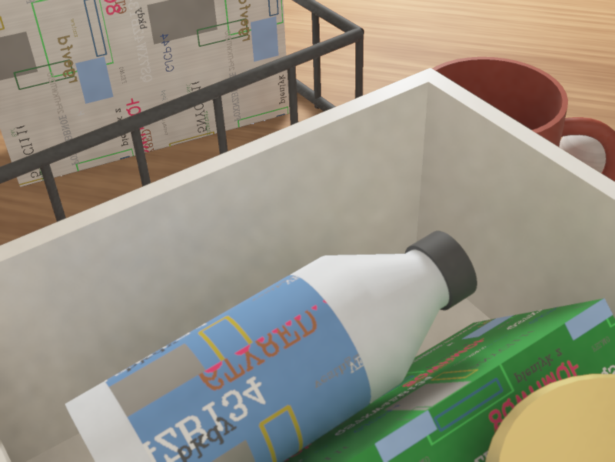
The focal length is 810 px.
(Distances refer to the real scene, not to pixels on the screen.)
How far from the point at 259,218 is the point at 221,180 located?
0.04 m

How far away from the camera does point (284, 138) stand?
36.6 centimetres

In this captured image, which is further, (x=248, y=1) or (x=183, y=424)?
(x=248, y=1)

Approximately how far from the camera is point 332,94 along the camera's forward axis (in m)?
0.61

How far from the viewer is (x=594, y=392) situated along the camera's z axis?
263 millimetres

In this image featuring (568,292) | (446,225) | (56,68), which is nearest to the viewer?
(568,292)

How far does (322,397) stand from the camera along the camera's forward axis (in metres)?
0.28

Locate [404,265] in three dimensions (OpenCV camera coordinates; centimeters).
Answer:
(3.7, 1.3, 31.3)

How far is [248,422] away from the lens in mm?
272

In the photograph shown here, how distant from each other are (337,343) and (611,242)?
0.435ft

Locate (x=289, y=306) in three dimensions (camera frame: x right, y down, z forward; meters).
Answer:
(-0.006, 0.027, 0.290)

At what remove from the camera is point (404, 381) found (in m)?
0.34

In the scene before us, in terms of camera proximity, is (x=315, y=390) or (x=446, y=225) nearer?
(x=315, y=390)

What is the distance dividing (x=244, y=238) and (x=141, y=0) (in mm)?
197

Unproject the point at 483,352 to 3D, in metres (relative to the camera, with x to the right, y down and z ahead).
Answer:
(0.070, 0.048, 0.324)

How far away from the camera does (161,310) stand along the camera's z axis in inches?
14.86

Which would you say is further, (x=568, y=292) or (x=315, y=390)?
(x=568, y=292)

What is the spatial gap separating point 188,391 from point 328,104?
353mm

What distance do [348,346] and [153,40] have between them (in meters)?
0.30

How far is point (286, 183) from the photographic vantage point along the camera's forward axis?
38.0 cm

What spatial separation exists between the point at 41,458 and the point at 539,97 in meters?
0.33

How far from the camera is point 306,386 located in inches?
10.99

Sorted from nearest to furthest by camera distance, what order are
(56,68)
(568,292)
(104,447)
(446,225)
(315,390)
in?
(104,447), (315,390), (568,292), (446,225), (56,68)
